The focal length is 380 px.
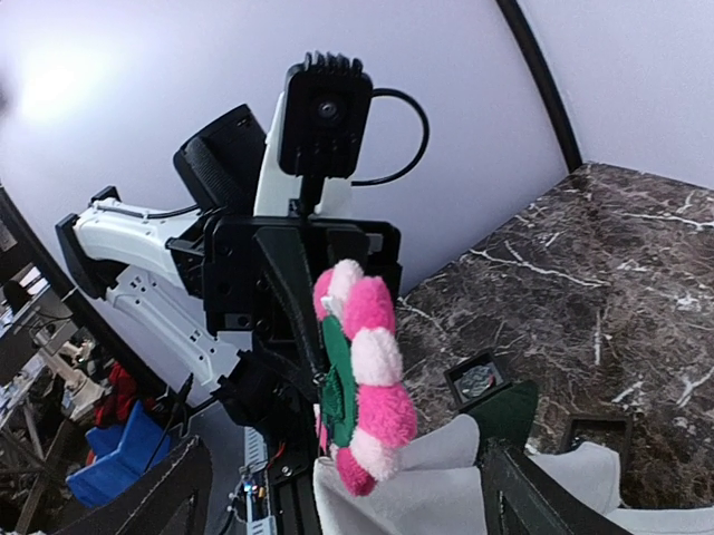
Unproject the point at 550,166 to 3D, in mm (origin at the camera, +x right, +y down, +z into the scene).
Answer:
(445, -223, 735)

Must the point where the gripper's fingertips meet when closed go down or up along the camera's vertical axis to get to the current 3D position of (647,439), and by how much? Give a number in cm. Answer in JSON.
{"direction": "down", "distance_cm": 10.8}

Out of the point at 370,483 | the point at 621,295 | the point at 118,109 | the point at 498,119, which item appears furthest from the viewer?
the point at 498,119

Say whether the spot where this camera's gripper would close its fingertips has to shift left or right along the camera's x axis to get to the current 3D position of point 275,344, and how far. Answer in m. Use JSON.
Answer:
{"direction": "left", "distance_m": 0.034}

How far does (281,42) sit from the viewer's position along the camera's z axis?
55.3 cm

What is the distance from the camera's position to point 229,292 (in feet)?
0.59

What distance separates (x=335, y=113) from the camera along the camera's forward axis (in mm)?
147

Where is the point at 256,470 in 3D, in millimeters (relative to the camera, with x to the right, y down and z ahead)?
(-136, 303, 506)

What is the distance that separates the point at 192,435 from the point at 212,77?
66.5 cm

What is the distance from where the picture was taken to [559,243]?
55.2cm

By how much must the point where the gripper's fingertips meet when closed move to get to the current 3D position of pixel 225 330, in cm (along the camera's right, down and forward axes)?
(-6.4, -1.9, 9.9)

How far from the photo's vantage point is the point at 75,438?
108.82 inches

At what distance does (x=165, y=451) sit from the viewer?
2.132 feet

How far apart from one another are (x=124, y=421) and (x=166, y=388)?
119 millimetres

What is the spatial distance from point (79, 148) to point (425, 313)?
0.66 metres

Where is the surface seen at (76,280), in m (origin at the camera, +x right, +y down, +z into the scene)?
(-0.351, 0.015, 0.411)

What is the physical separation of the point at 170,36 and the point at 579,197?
774 millimetres

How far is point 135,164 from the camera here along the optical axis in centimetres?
56.3

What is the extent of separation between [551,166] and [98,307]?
3.202ft

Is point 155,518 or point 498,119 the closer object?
point 155,518

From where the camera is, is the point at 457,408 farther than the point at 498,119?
No

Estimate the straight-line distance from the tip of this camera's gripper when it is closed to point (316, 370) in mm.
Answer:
32

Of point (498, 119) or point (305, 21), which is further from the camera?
point (498, 119)

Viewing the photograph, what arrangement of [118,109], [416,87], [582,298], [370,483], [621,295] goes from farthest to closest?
[416,87], [118,109], [582,298], [621,295], [370,483]

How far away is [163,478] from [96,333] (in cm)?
71.7

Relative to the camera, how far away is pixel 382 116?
24.89 inches

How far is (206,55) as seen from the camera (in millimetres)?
532
